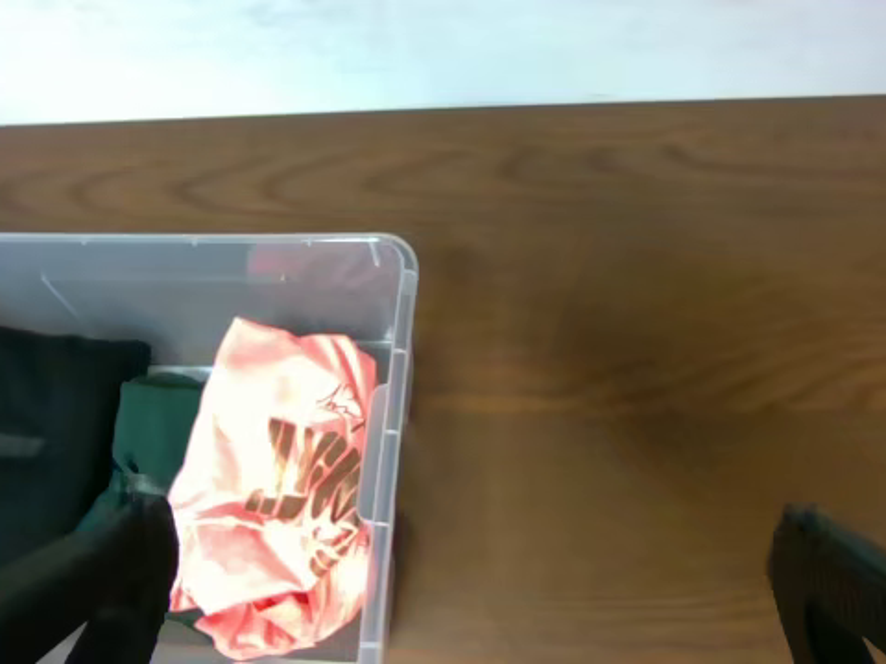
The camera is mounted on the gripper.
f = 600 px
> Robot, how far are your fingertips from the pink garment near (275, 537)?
About 321mm.
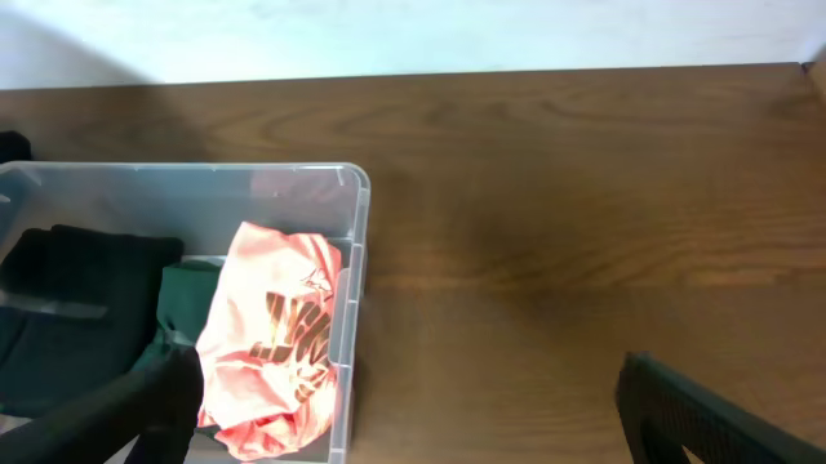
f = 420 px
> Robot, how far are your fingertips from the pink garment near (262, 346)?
About 329mm.
